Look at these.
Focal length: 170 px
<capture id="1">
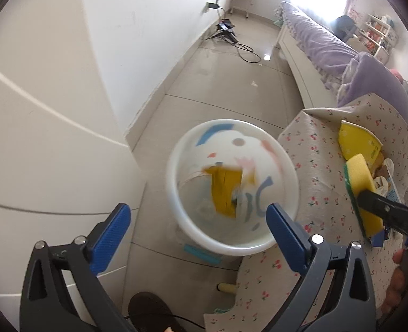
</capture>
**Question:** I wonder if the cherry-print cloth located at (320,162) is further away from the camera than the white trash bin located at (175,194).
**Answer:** Yes.

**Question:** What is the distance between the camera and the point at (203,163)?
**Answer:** 12.5 inches.

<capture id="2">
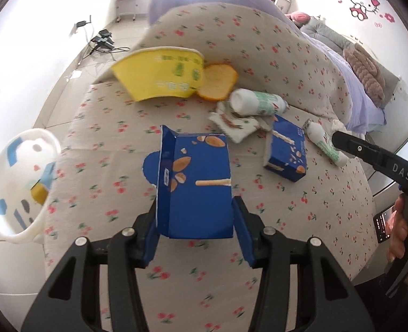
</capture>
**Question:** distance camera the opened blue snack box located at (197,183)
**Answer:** 4.7 inches.

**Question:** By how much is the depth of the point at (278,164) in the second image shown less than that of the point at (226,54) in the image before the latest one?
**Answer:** 29.2 inches.

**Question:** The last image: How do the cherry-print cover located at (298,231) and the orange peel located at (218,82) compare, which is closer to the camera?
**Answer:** The cherry-print cover.

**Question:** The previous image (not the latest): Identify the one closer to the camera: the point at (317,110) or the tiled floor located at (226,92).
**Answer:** The point at (317,110).

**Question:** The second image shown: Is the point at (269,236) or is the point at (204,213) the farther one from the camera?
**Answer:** The point at (204,213).

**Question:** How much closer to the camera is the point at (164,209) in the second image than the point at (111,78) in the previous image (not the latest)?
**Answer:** 7.7 inches.

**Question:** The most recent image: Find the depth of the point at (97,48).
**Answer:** 33.4 inches.

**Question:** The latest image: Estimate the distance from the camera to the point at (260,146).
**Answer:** 8.5 inches.

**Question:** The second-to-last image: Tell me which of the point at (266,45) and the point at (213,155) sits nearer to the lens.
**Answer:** The point at (213,155).

